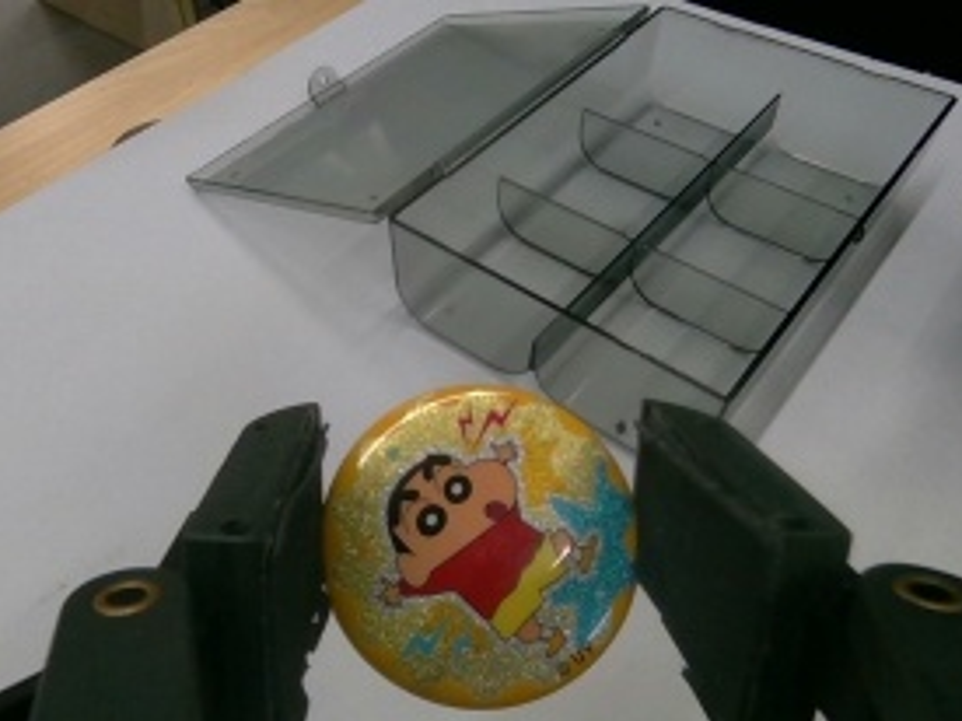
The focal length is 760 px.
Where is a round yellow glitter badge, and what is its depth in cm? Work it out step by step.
Location: (477, 502)
Edge pixels: (481, 386), (481, 705)
Span in the image = 705 - 386 = 319 px
Actual span ≈ 3.7 cm
Depth = focal length × actual span / span in the image = 760 × 3.7 / 319 = 8.8 cm
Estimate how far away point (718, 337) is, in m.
0.266
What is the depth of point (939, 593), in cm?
6.5
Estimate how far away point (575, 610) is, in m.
0.089
